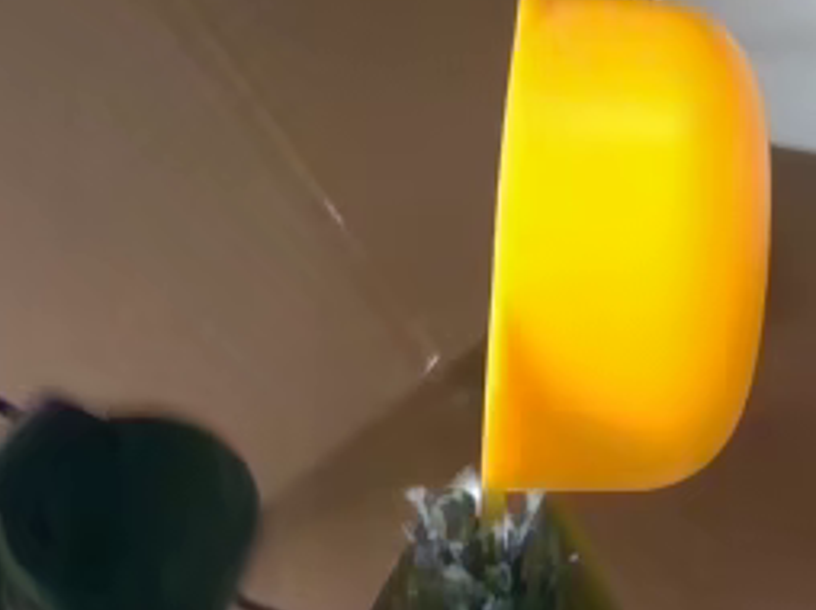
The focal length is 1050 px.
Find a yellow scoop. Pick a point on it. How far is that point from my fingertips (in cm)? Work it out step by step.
Where the fingertips would meet: at (509, 547), depth ≈ 9.5 cm
Yellow scoop: at (631, 245), depth ≈ 9.4 cm
Ahead = object depth - fingertip depth = 9.4 - 9.5 = -0.1 cm
Right of the fingertips ≈ 1.1 cm
Down from the fingertips ≈ -2.8 cm
Distance = √(ahead² + right² + down²) = √((-0.1)² + 1.1² + (-2.8)²) = 3.0 cm
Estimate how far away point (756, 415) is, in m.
0.71
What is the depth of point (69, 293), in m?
0.95
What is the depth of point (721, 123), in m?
0.10
